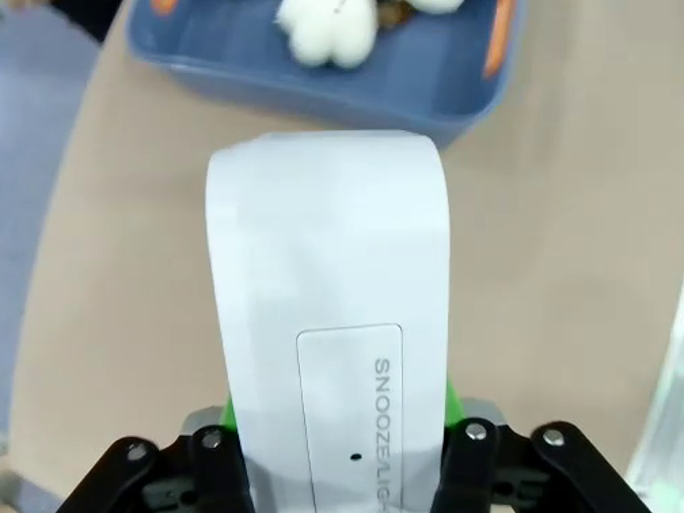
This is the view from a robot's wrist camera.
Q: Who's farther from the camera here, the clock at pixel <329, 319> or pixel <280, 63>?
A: Pixel <280, 63>
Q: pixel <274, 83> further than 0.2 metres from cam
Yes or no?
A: Yes
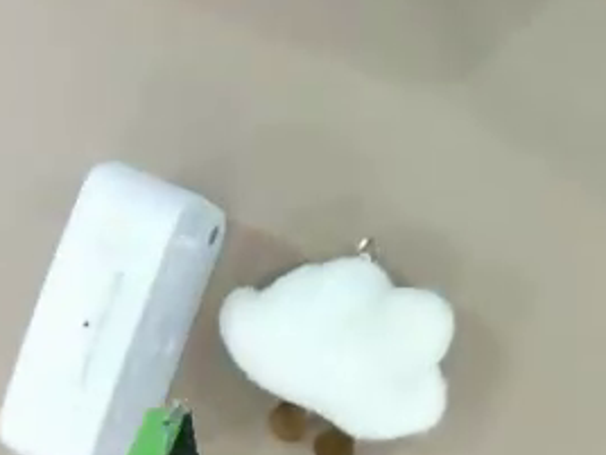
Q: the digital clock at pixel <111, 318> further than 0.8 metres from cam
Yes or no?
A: No
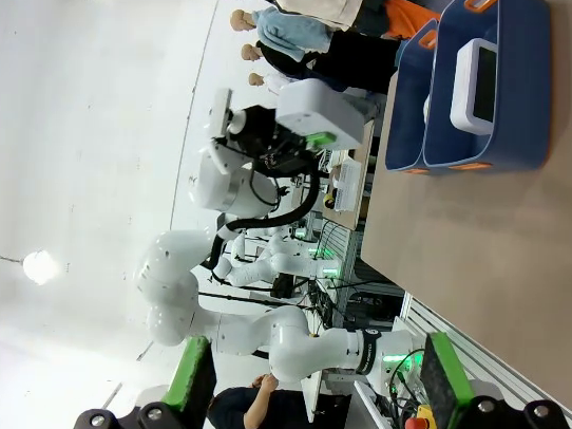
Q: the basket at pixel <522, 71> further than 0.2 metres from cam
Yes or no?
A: Yes
